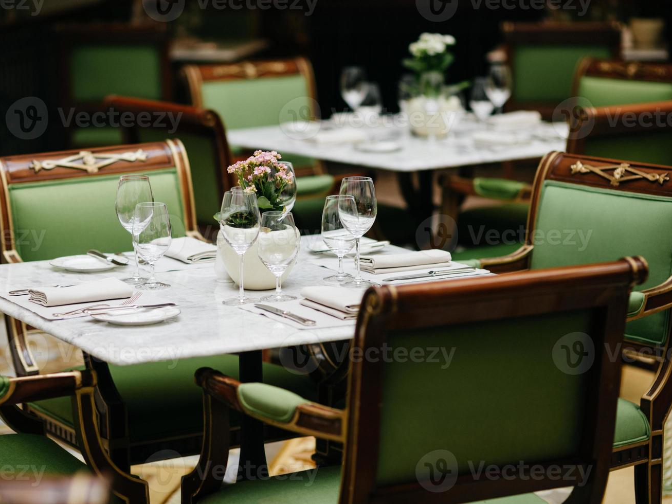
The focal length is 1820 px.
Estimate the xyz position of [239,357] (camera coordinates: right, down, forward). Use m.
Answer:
(-0.19, 0.21, 3.62)

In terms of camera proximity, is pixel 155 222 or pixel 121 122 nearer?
pixel 155 222

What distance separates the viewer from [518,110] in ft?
31.1

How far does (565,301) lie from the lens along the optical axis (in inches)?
107

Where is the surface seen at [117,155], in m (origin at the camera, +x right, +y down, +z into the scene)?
(-0.59, -0.26, 4.95)

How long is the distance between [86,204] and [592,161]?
4.35 ft

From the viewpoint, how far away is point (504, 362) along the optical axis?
2.74 meters

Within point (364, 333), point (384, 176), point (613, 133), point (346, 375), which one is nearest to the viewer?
point (364, 333)

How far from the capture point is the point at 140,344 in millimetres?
3053

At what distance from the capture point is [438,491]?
8.93 ft

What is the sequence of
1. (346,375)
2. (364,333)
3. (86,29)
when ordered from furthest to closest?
(86,29), (346,375), (364,333)

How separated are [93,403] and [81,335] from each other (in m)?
0.20

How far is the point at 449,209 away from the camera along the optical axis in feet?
22.0

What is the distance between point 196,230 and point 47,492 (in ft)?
11.1

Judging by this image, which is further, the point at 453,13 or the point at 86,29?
the point at 453,13

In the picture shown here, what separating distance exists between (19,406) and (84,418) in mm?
1202

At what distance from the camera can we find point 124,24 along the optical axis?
404 inches

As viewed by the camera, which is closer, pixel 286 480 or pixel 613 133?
pixel 286 480

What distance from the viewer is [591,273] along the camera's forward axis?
268cm

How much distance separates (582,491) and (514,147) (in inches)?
160

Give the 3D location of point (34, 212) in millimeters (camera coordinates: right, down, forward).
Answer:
(-778, -103, 4698)

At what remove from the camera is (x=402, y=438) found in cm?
265

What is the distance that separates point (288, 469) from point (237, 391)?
240 cm
